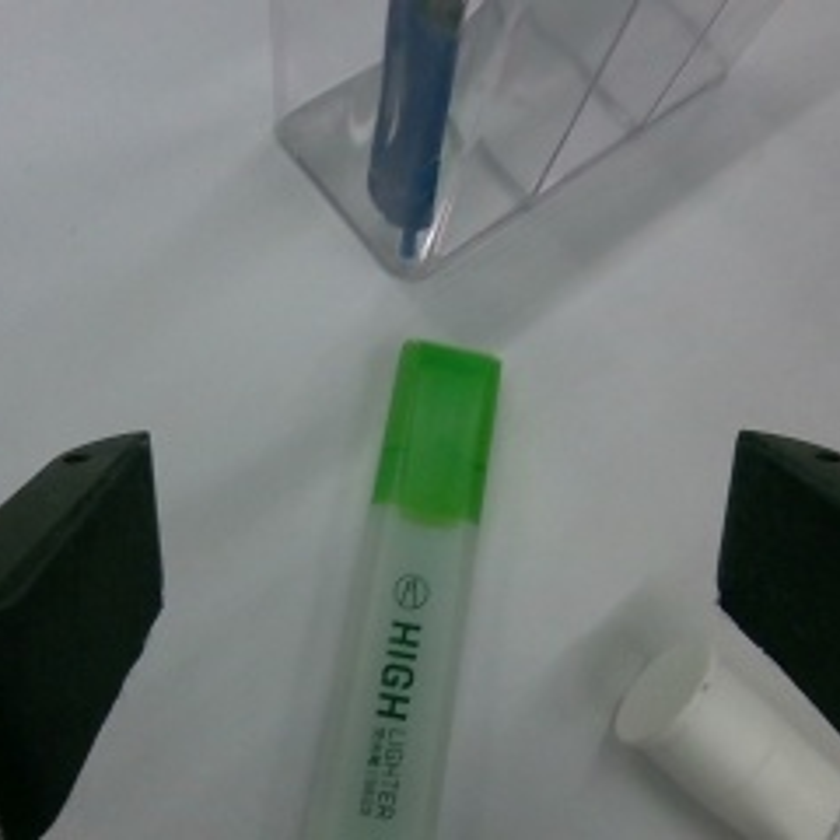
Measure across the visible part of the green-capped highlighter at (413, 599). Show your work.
Physical size ≈ 2.2 cm
Edge pixels: (357, 588), (463, 610)
Apparent size = √((463 - 357)² + (610 - 588)²) = 108 px
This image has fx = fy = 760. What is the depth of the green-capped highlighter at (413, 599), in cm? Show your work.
Distance = focal length × physical size / apparent size = 760 × 2.2 / 108 = 15.5 cm
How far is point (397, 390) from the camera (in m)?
0.170
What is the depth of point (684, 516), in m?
0.180
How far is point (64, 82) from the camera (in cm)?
20.0
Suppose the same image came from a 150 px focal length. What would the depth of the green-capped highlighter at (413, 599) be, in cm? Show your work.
Distance = focal length × physical size / apparent size = 150 × 2.2 / 108 = 3.1 cm
